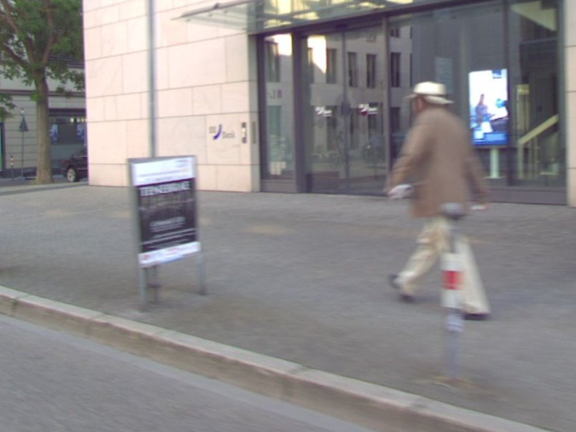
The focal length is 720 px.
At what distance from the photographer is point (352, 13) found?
13480mm

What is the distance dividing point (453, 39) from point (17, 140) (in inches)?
871

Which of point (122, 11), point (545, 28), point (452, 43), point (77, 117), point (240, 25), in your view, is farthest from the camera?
point (77, 117)

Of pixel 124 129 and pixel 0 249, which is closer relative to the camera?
pixel 0 249

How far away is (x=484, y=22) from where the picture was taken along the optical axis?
30.6 m

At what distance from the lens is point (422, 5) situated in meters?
12.0

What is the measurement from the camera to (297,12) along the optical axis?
14.7 metres

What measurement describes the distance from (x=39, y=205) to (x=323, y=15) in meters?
7.75

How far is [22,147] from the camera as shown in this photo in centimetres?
3740

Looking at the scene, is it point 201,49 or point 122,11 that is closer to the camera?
point 201,49

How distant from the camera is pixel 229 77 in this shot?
623 inches

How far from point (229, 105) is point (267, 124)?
37.6 inches

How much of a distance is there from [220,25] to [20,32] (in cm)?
975

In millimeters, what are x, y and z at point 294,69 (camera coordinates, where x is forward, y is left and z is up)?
(16214, -149, 3255)

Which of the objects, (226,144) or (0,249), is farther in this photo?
(226,144)

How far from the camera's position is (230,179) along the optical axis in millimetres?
16085

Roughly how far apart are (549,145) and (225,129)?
18918mm

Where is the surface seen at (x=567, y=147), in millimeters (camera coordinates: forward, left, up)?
(28373, -11286, 2701)

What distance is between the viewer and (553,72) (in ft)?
97.4

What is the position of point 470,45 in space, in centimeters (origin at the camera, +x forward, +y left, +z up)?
(3154, -823, 745)

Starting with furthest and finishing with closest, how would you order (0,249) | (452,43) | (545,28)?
1. (452,43)
2. (545,28)
3. (0,249)

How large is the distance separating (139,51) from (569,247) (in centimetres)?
1305

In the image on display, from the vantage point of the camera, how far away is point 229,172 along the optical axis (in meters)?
16.1
